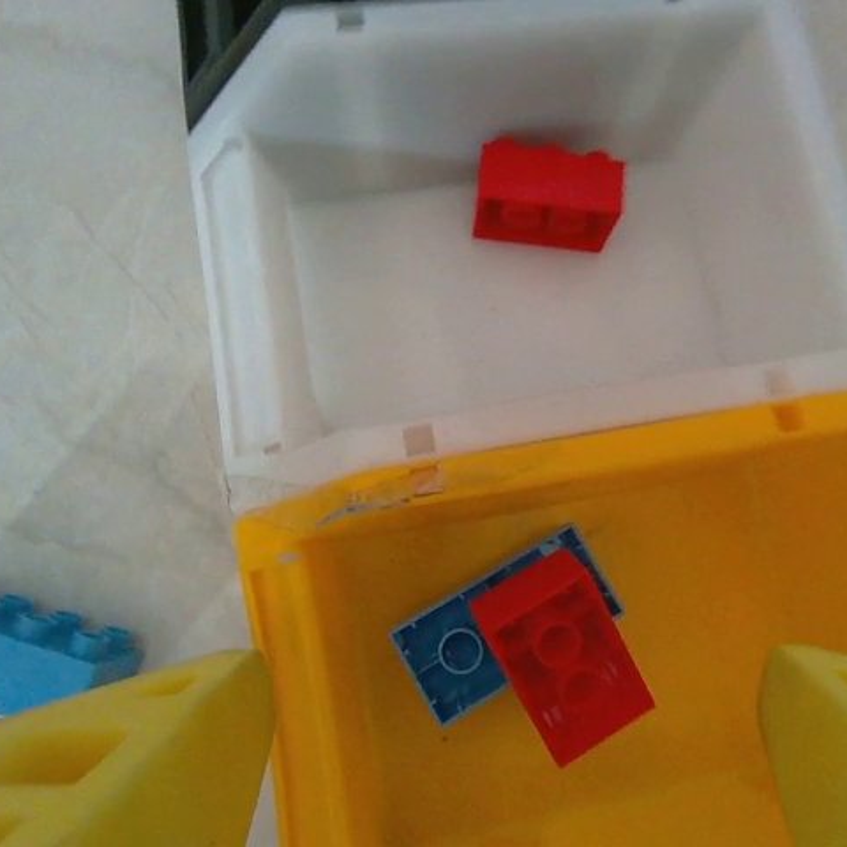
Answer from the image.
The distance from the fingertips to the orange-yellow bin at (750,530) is 0.168 m.
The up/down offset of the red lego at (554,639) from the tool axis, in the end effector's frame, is 0.061 m down.
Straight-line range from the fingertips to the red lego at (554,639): 0.096 m.
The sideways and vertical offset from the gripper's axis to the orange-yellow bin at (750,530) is 0.082 m to the right and 0.065 m down.
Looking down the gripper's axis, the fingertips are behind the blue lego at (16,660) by 0.069 m.
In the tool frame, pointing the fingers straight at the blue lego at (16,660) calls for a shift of 0.133 m to the left and 0.066 m down.
